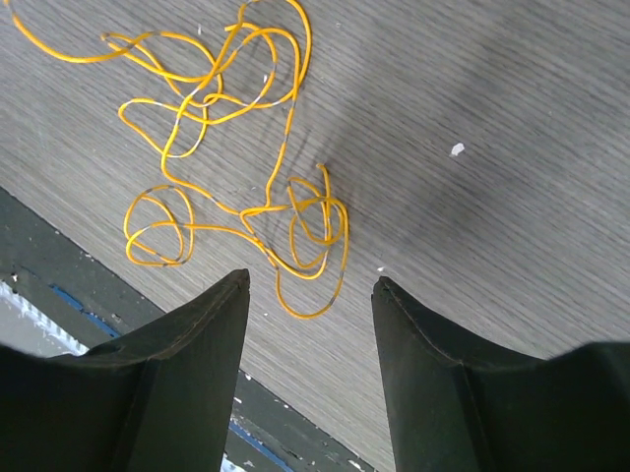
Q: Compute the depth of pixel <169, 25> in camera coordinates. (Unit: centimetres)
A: 16.1 centimetres
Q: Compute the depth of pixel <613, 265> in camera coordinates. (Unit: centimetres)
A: 13.4 centimetres
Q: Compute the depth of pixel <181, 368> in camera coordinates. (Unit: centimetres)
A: 7.6 centimetres
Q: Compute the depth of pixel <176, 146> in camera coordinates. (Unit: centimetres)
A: 19.0 centimetres
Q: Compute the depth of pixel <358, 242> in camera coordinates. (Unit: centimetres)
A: 17.2 centimetres
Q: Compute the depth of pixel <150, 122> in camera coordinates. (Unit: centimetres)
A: 18.9 centimetres
